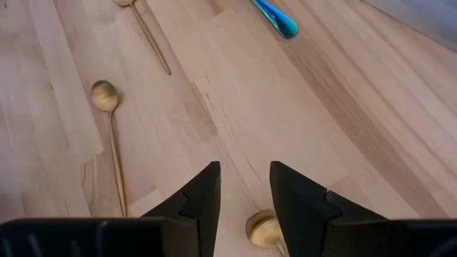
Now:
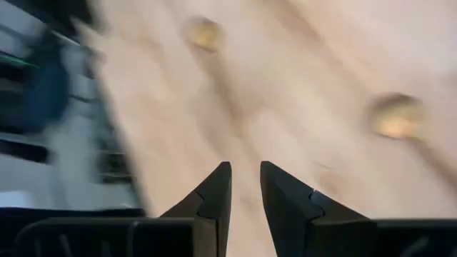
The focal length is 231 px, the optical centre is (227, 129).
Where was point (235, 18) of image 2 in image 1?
[140, 86]
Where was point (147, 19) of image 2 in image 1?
[46, 56]
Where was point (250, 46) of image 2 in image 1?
[150, 120]
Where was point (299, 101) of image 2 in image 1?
hidden
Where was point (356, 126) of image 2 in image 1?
[234, 229]
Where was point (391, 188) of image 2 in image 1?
out of view
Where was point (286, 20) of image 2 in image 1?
[188, 102]
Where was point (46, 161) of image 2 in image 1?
out of view
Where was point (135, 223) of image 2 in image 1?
on the gripper
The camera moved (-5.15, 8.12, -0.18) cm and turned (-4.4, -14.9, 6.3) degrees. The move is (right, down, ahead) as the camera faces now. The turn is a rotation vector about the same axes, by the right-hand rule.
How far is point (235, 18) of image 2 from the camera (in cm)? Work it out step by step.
Same point in image 1: (140, 86)
Lens distortion: small
Without the rotation = (140, 86) rotated by (4.4, 14.9, -6.3) degrees = (198, 77)
Parallax in y = 77 - 18 = 59 px
Pixels from centre = 77 - 129 = -52 px
Depth = (focal length · move down - pixels from centre · move ahead) / parallax = (231 · 8.12 - (-52) · (-0.18)) / 59 = (1875.72 - 9.36) / 59 = 1866.36 / 59 = 31.6 cm
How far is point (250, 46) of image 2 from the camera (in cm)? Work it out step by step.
Same point in image 1: (150, 120)
Lens distortion: small
Without the rotation = (150, 120) rotated by (4.4, 14.9, -6.3) degrees = (211, 108)
Parallax in y = 108 - 46 = 62 px
Pixels from centre = 108 - 129 = -21 px
Depth = (focal length · move down - pixels from centre · move ahead) / parallax = (231 · 8.12 - (-21) · (-0.18)) / 62 = (1875.72 - 3.78) / 62 = 1871.94 / 62 = 30.2 cm
